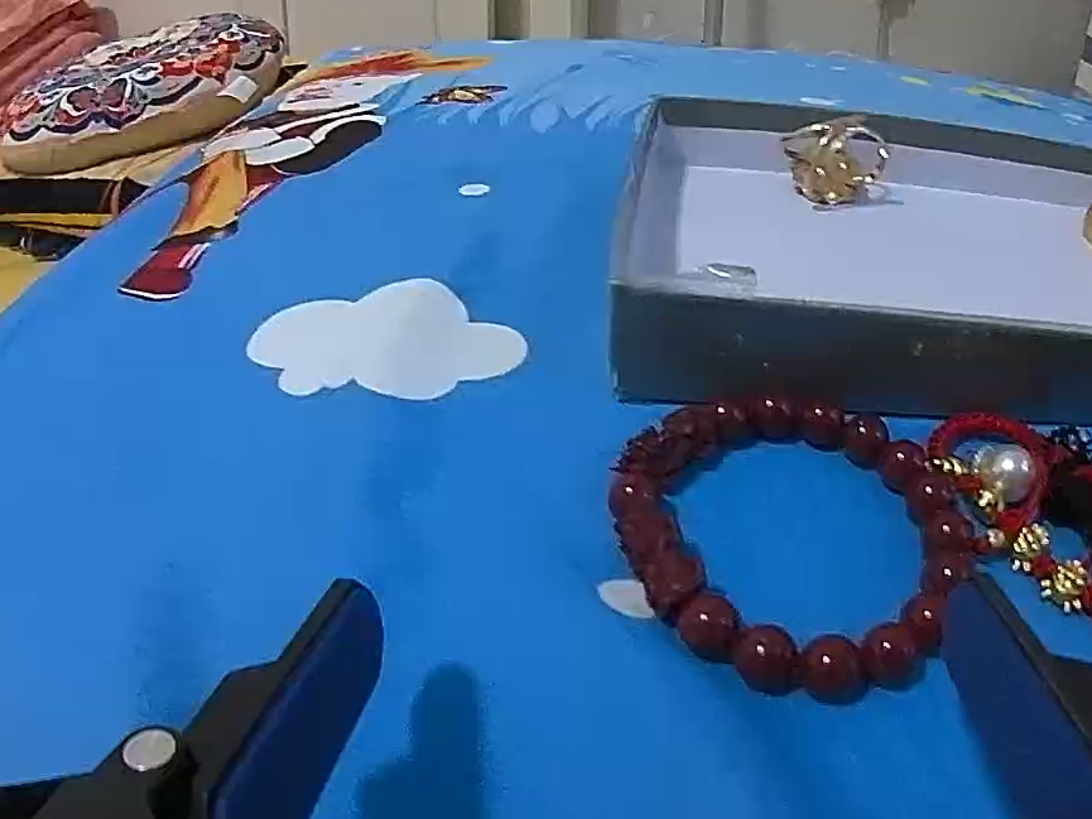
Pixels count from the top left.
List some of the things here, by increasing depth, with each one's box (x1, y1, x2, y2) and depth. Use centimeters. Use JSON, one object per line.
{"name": "dark red beaded bracelet", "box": [608, 395, 972, 702], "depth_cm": 14.2}
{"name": "gold hair claw clip", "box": [783, 115, 890, 209], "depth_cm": 30.4}

